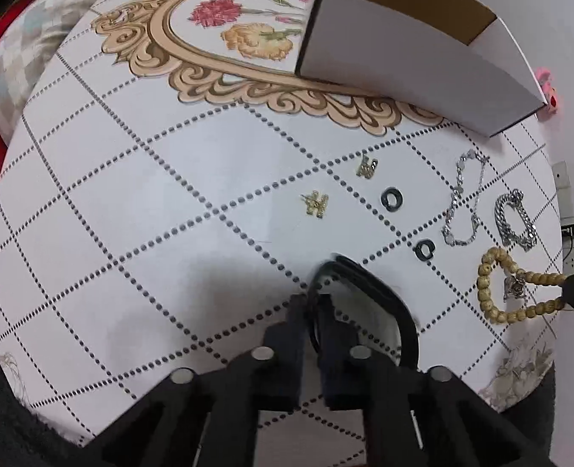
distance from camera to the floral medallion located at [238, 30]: 0.148m.
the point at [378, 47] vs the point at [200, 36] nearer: The point at [378, 47].
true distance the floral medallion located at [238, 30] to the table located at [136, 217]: 0.150m.
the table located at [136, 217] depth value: 0.123m.
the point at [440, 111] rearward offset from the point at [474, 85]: 0.039m.
